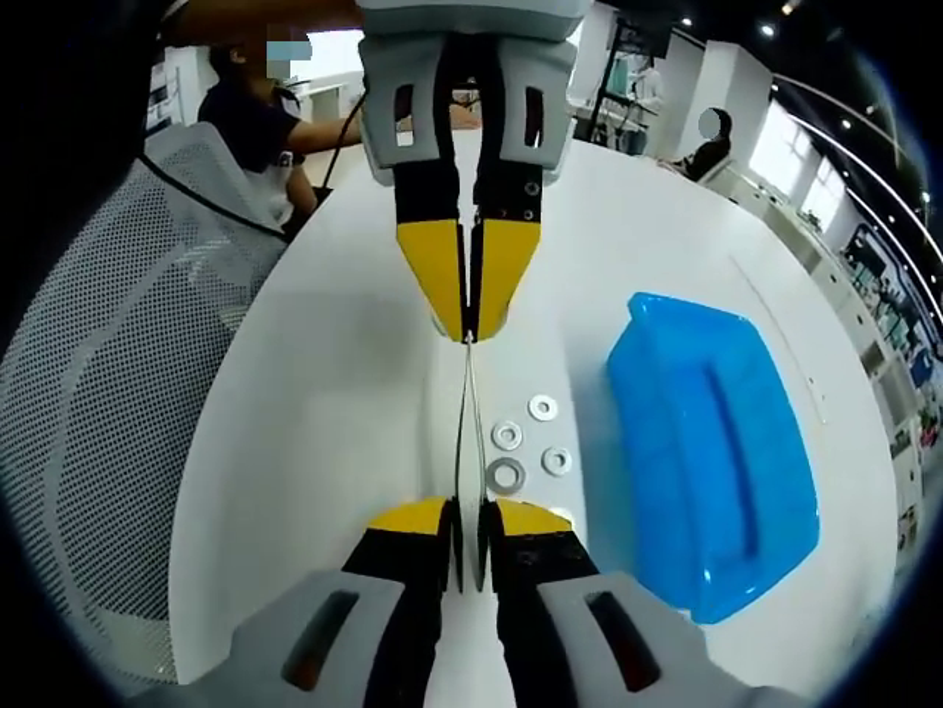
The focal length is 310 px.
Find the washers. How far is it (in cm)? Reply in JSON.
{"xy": [507, 477], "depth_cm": 14.2}
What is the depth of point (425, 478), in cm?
13.8
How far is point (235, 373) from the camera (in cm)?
15.5
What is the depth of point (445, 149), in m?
0.087
